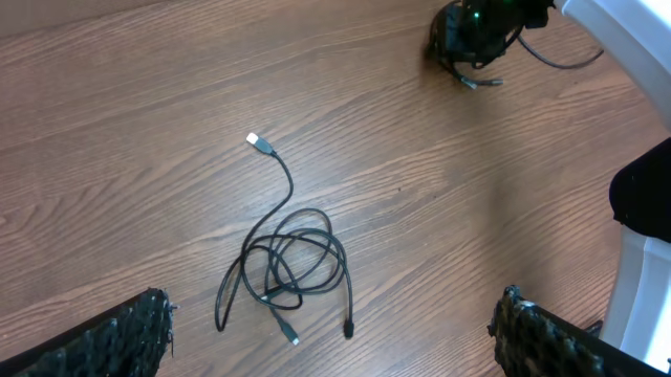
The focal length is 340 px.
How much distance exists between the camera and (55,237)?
44.3cm

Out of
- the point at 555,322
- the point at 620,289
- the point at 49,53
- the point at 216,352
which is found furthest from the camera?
the point at 49,53

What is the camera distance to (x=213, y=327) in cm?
45.2

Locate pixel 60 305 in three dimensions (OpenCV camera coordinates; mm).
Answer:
(-351, 148, 428)

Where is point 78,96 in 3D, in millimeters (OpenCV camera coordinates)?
(-372, -132, 485)

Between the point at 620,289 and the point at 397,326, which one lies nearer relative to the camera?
the point at 620,289

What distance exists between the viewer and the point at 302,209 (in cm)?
50.4

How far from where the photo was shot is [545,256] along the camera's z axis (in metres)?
0.556

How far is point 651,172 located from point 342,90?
402 mm

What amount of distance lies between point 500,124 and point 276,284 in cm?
46.1

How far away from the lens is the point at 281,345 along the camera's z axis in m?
0.462

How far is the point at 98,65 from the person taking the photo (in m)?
0.499

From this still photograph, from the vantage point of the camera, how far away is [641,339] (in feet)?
1.077

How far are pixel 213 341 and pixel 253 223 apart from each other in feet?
0.539

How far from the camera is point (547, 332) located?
2.96 inches

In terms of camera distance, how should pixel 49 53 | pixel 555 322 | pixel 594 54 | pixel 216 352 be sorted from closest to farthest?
1. pixel 555 322
2. pixel 216 352
3. pixel 49 53
4. pixel 594 54

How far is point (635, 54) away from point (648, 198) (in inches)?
4.90

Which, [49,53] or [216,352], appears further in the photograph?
[49,53]

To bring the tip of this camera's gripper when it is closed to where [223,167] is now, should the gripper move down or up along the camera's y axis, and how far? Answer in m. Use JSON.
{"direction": "up", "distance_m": 0.066}

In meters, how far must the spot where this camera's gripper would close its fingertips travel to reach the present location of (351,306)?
0.415

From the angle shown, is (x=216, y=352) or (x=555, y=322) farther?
(x=216, y=352)

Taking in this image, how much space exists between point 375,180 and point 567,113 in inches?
15.63

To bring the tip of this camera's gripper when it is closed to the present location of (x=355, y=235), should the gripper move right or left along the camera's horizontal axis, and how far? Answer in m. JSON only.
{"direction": "right", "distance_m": 0.029}

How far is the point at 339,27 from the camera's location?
58.0 centimetres

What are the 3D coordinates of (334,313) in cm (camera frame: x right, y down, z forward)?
(-0.3, 17.7, 48.2)

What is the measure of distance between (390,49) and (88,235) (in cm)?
53.9

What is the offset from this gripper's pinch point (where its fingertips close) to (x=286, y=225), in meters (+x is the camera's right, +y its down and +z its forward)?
(-0.072, 0.020, 0.401)
